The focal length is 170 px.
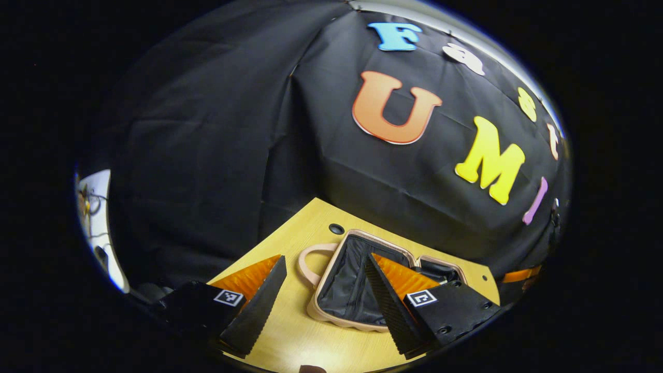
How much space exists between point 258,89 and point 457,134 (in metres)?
0.701

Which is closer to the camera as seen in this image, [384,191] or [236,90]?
[236,90]

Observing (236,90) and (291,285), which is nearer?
(291,285)

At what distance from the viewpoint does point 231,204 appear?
1.760ft

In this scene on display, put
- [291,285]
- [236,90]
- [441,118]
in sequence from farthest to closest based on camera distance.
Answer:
[441,118], [236,90], [291,285]

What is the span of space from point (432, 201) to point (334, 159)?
394mm

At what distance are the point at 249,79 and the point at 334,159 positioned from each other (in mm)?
442

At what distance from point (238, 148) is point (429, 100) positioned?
26.96 inches

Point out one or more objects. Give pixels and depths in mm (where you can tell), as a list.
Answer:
- looped pink carry handle (308,261)
- light yellow wooden table (290,336)
- small pale pink hard-shell suitcase (322,290): 205 mm

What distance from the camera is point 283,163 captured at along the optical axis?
0.608 meters

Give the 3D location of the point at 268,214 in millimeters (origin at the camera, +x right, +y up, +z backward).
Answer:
(-274, -128, -681)

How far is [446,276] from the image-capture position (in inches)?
14.50

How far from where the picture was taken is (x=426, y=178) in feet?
1.628

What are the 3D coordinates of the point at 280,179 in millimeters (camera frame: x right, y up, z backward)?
(-198, 42, -635)

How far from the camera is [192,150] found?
0.357 meters

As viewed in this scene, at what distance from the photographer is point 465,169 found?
0.434m

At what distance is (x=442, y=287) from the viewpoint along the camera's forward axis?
62 millimetres

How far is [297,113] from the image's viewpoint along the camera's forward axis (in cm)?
53.2
